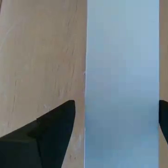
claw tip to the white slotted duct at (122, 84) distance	21 mm
